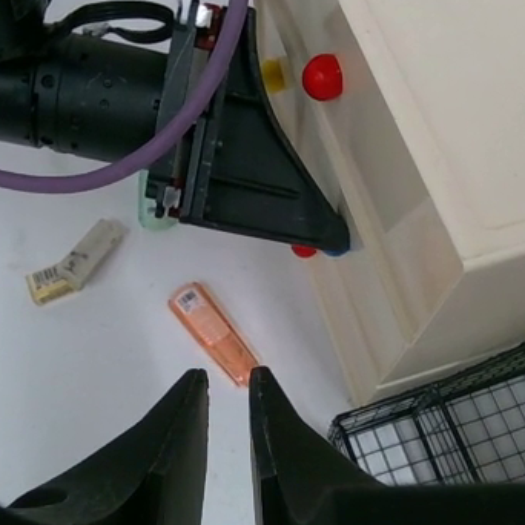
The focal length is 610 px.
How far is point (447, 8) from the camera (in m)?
0.216
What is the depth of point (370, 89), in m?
0.214
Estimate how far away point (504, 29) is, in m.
0.211
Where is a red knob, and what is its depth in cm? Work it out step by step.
Location: (324, 72)
Edge pixels: (323, 54), (323, 100)
Apparent size = 100 - 54 = 46 px
Physical size ≈ 1.8 cm
Distance from the camera = focal length * physical size / apparent size = 610 * 1.8 / 46 = 23.9 cm
